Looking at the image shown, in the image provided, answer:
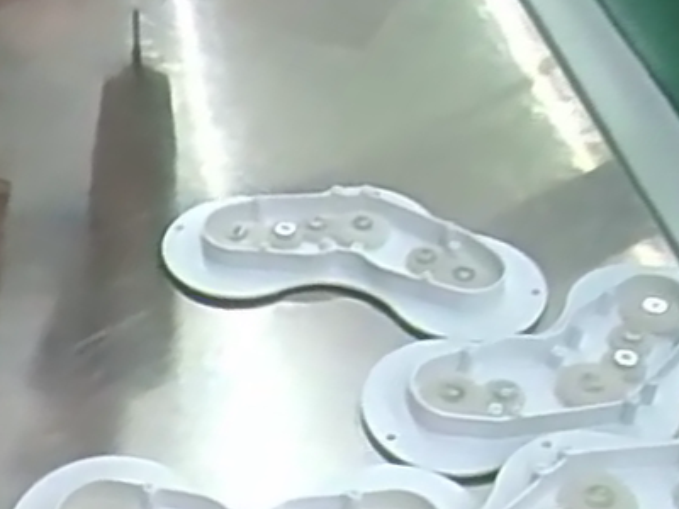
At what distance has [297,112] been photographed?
35.31 inches

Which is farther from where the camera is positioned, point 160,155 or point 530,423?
point 160,155

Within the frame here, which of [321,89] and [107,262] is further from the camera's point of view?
[321,89]

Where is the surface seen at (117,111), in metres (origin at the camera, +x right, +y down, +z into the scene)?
(-0.112, -0.072, 0.570)

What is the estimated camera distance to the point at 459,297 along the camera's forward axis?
17.09 inches

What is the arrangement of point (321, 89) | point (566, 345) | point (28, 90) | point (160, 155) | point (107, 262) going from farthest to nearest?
point (321, 89), point (28, 90), point (160, 155), point (107, 262), point (566, 345)

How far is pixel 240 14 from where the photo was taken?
78.5 centimetres

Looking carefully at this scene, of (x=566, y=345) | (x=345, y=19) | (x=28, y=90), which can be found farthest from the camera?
(x=345, y=19)

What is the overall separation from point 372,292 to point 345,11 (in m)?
0.367

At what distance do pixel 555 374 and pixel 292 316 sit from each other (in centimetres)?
10.1

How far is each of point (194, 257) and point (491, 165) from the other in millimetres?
560

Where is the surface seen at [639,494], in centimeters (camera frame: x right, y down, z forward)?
(9.4, 7.5, 35.5)

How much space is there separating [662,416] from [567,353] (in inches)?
1.55

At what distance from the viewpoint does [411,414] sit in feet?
1.275

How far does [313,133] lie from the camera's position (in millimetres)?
923

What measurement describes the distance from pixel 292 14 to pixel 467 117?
211mm

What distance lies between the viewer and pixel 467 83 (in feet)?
2.862

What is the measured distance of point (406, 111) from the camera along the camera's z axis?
2.964 ft

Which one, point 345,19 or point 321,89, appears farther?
point 321,89

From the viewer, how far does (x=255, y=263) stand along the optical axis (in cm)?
44.3

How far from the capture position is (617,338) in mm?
423

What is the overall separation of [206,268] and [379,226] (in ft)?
0.240

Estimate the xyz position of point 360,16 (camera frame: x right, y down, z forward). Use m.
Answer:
(0.014, -0.160, 0.773)
